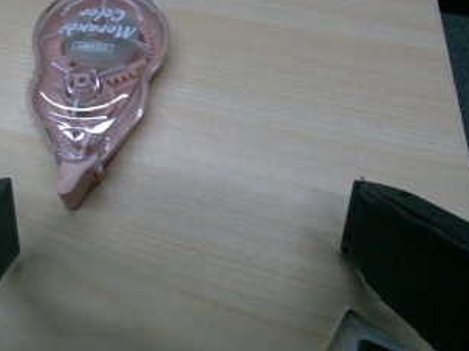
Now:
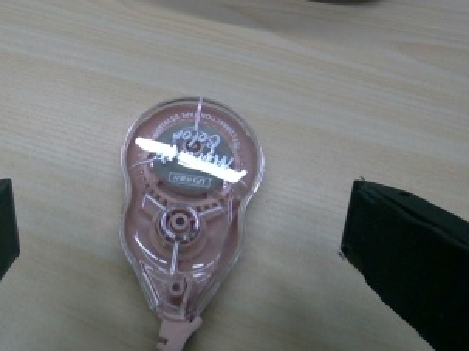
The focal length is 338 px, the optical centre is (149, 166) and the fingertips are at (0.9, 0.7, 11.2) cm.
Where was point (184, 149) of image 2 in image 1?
[90, 23]
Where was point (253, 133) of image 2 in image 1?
[160, 11]
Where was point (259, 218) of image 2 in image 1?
[167, 90]
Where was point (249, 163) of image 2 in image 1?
[154, 33]
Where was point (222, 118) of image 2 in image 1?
out of view
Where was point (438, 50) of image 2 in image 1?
out of view
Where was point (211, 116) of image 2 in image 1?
out of view
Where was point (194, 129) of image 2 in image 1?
[100, 7]
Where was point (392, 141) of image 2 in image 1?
[299, 23]
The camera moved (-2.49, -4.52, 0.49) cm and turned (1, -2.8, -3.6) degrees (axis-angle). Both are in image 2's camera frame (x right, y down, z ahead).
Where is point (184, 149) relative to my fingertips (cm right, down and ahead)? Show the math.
Match in image 1: (90, 23)
Lens distortion: small
Corrected for the turn = (90, 23) rotated by (-1, 2.8, 3.6) degrees = (116, 28)
Disparity in y = 28 - 149 = -121 px
Pixels from centre = 28 - 166 = -138 px
Depth = (focal length * move down - pixels from centre * move ahead) / disparity = (338 * (-4.52) - (-138) * 0.49) / (-121) = (-1527.76 - (-67.62)) / (-121) = -1460.14 / (-121) = 12.1 cm
Right of the camera = (x - centre x) * depth / focal length = (184 - 149) * 12.1 / 338 = 1.3 cm
Down from the camera = (y - centre y) * depth / focal length = (149 - 166) * 12.1 / 338 = -0.6 cm
From the fingertips = (right, down, depth) - fingertips = (1.3, -0.6, 12.1) - (0.9, 0.7, 11.2) = (0.4, -1.3, 0.9) cm
Would closing now pinch that exact spot? maybe
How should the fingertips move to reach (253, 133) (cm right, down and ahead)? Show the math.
Match in image 1: (160, 11)
Lens distortion: small
Corrected for the turn = (160, 11) rotated by (-1, 2.8, 3.6) degrees = (186, 19)
Disparity in y = 19 - 133 = -114 px
Pixels from centre = 19 - 166 = -147 px
Depth = (focal length * move down - pixels from centre * move ahead) / disparity = (338 * (-4.52) - (-147) * 0.49) / (-114) = (-1527.76 - (-72.03)) / (-114) = -1455.73 / (-114) = 12.8 cm
Right of the camera = (x - centre x) * depth / focal length = (253 - 149) * 12.8 / 338 = 3.9 cm
Down from the camera = (y - centre y) * depth / focal length = (133 - 166) * 12.8 / 338 = -1.2 cm
From the fingertips = (right, down, depth) - fingertips = (3.9, -1.2, 12.8) - (0.9, 0.7, 11.2) = (3.0, -1.9, 1.6) cm
Would closing now pinch that exact spot? no
